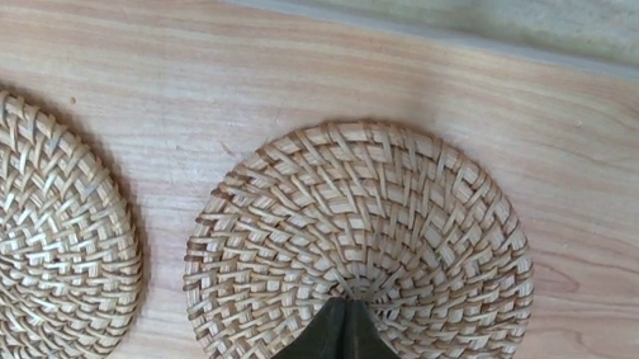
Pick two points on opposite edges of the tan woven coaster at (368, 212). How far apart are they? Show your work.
Physical size ≈ 10.2 cm
Opposite edges: (188, 244), (530, 264)
Size in pixels = √((530 − 188)² + (264 − 244)²) = 343 px
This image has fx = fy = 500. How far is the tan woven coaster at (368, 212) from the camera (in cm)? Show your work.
Distance = focal length × physical size / size in pixels = 500 × 10.2 / 343 = 14.9 cm
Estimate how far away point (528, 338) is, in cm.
15.9
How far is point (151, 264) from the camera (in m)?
0.15
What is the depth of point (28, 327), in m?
0.16
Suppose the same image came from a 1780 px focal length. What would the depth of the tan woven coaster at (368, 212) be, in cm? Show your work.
Distance = focal length × physical size / size in pixels = 1780 × 10.2 / 343 = 52.9 cm
